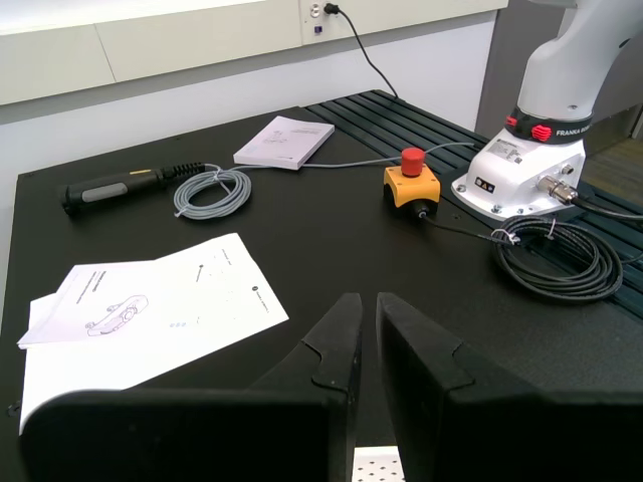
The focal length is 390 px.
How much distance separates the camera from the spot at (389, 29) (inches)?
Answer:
46.4 in
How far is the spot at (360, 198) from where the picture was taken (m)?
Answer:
0.706 m
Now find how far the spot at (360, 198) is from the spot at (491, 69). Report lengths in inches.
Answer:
46.9 in
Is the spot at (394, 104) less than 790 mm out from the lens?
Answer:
no
